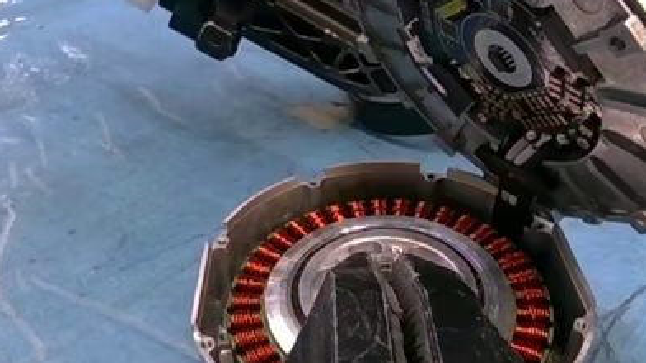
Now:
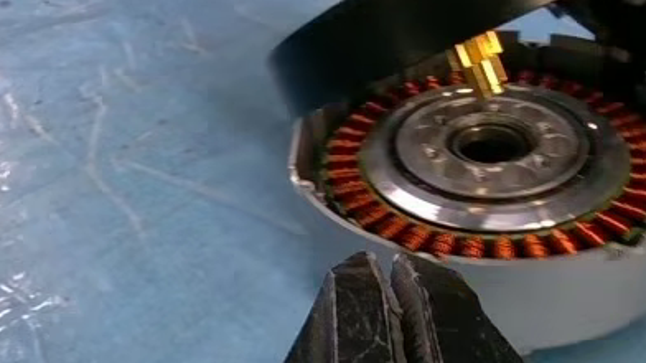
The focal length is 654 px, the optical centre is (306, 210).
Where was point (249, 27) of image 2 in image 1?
[164, 125]
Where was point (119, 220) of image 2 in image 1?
[22, 347]
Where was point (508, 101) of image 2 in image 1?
[406, 241]
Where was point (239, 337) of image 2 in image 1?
out of view
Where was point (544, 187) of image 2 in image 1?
hidden
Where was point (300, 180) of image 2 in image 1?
[199, 336]
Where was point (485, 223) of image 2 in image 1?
out of view
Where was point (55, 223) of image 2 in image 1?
out of view
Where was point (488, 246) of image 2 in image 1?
out of view
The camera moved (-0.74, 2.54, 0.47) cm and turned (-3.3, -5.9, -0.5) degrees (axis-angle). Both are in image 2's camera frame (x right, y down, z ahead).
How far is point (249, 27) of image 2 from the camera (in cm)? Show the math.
Same point in image 1: (164, 125)
Lens distortion: small
Corrected for the turn = (164, 125) rotated by (3.3, 5.9, 0.5) degrees = (233, 87)
Shift in y = 87 - 27 = 60 px
Pixels from centre = 87 - 210 = -123 px
Depth = (focal length * move down - pixels from centre * move ahead) / shift = (654 * 2.54 - (-123) * 0.47) / 60 = (1661.16 - (-57.81)) / 60 = 1718.97 / 60 = 28.6 cm
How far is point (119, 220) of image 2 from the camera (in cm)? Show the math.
Same point in image 1: (22, 347)
Lens distortion: small
Corrected for the turn = (22, 347) rotated by (3.3, 5.9, 0.5) degrees = (100, 302)
Shift in y = 302 - 220 = 82 px
Pixels from centre = 302 - 210 = 92 px
Depth = (focal length * move down - pixels from centre * move ahead) / shift = (654 * 2.54 - 92 * 0.47) / 82 = (1661.16 - 43.24) / 82 = 1617.92 / 82 = 19.7 cm
